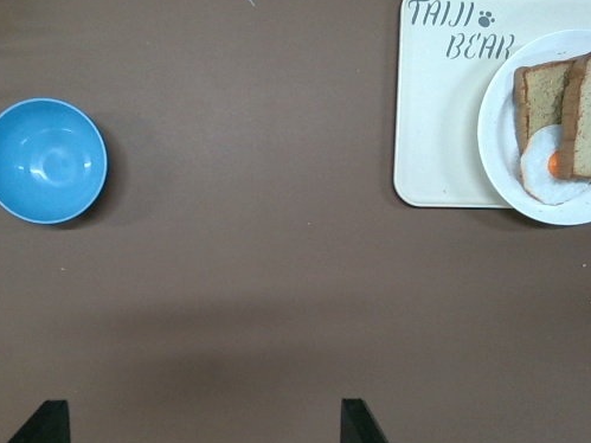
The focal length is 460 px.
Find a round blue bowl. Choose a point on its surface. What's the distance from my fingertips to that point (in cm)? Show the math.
Where the fingertips would meet: at (206, 408), depth ~ 16.4 cm
Round blue bowl: at (44, 160), depth ~ 53.2 cm
Forward = object depth - fingertip depth = 53.2 - 16.4 = 36.8 cm
Right of the fingertips ~ -21.2 cm
Down from the fingertips ~ -14.9 cm
Total distance = sqrt(forward**2 + right**2 + down**2) = sqrt(36.8**2 + (-21.2)**2 + (-14.9)**2) = 45.0 cm
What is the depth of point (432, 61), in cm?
55.0
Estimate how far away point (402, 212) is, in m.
0.56
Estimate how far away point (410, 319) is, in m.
0.57
